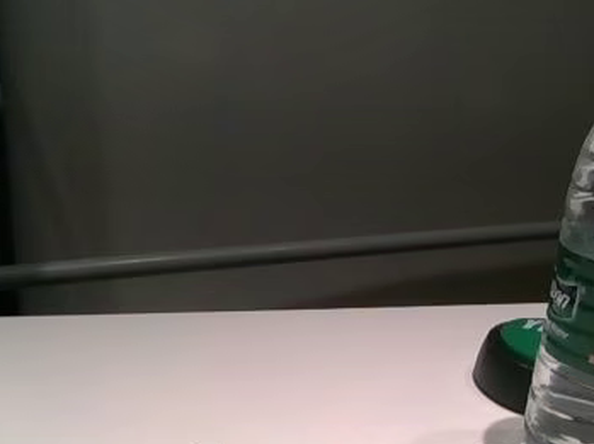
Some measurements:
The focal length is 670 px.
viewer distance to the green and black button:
388 mm
